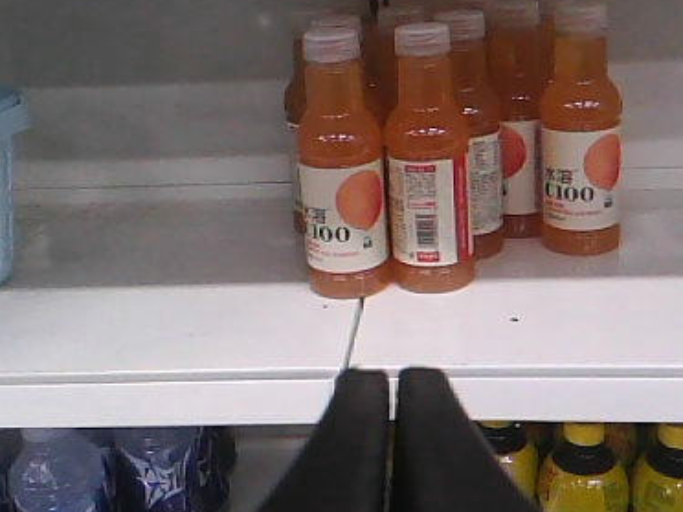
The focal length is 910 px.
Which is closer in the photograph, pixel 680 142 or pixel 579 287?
pixel 579 287

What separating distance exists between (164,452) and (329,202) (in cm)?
29.1

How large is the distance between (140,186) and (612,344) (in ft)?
1.703

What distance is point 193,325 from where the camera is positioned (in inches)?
26.27

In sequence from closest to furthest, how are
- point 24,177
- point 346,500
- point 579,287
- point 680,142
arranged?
1. point 346,500
2. point 579,287
3. point 680,142
4. point 24,177

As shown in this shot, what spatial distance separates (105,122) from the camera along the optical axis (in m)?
0.909

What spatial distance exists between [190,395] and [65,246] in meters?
0.289

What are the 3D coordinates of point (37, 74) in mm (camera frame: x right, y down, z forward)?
(-297, -179, 903)

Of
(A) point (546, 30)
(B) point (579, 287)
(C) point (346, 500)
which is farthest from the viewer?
(A) point (546, 30)

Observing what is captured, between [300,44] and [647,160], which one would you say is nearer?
[300,44]

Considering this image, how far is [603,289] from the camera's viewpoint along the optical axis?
0.666m

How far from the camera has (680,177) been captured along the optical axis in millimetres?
846

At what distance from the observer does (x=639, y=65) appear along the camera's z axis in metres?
0.824

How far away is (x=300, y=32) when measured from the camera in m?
0.740

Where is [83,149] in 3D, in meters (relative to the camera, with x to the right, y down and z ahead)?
(-0.257, -0.107, 0.923)

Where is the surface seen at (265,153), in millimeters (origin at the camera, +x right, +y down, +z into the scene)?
(-75, -102, 899)

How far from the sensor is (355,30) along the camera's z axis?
2.095 feet

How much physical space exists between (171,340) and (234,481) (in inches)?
14.54

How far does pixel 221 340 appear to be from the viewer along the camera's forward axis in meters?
0.643

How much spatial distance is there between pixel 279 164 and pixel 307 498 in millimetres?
823

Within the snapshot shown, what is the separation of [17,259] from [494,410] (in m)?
0.454

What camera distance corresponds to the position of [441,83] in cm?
63.6
